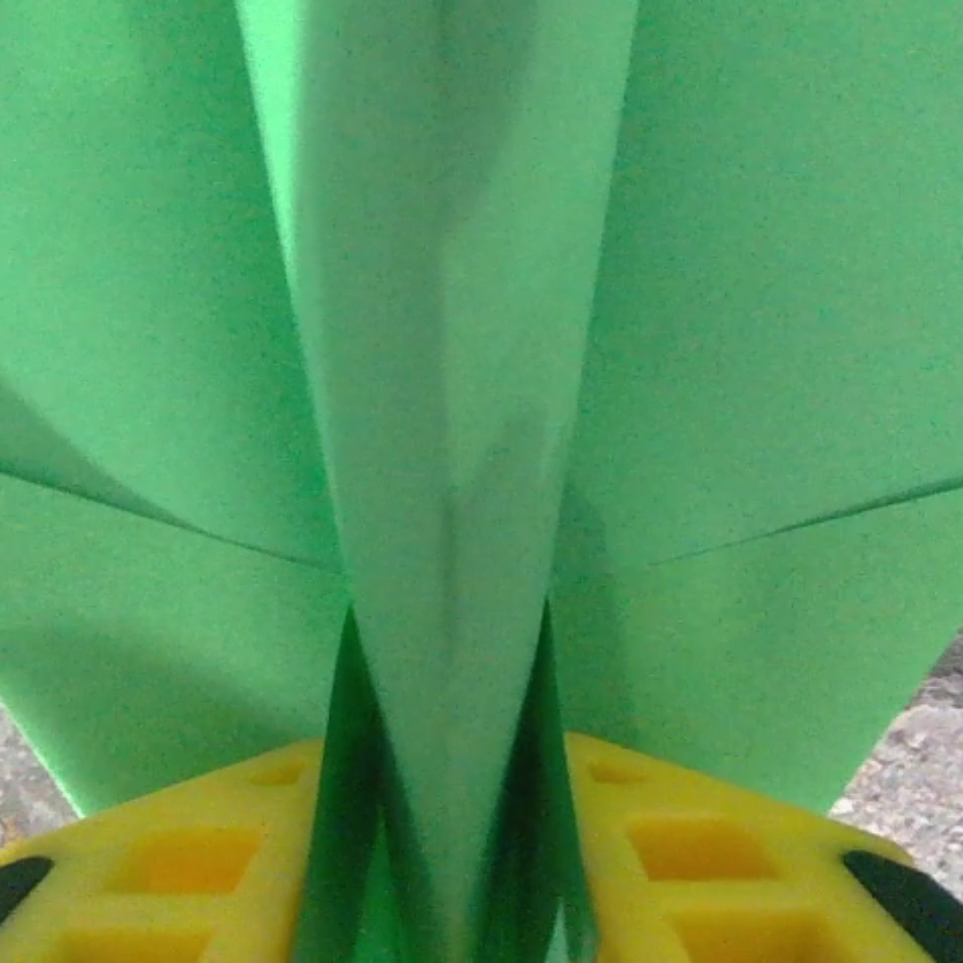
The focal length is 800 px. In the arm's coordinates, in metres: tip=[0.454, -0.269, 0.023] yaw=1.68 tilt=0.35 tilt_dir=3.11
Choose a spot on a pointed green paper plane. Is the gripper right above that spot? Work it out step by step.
Pointed green paper plane: pixel (441, 315)
Spot straight below the gripper: (441, 777)
Offset right in the image ≈ 0.000 m
Offset up in the image ≈ 0.051 m
Image right, in the arm's axes = (cos(yaw), sin(yaw)) = (cos(1.68), sin(1.68)) = (-0.109, 0.994)
Image up, in the arm's axes = (-sin(yaw), cos(yaw)) = (-0.994, -0.109)
Move = offset right × image right + offset up × image up = 0.000 × (-0.109, 0.994) + 0.051 × (-0.994, -0.109) = (-0.051, -0.006) m
Goal = tip + move = (0.454, -0.269) + (-0.051, -0.006) = (0.403, -0.275) m
Length of the move = √((-0.051)² + (-0.006)²) = 0.051 m
Lined up (within 0.02 m)? 0.051 ≥ 0.02, so no
